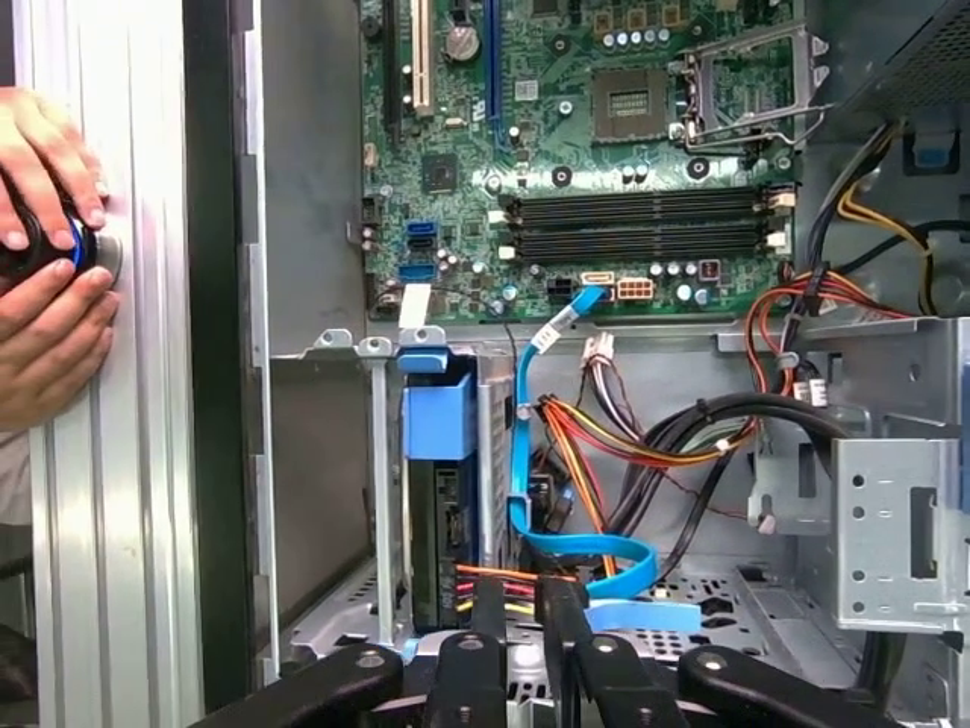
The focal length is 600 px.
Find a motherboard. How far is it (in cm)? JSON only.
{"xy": [537, 173], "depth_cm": 34.7}
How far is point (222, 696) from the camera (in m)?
0.22
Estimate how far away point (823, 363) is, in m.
0.29
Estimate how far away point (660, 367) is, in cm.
34.8
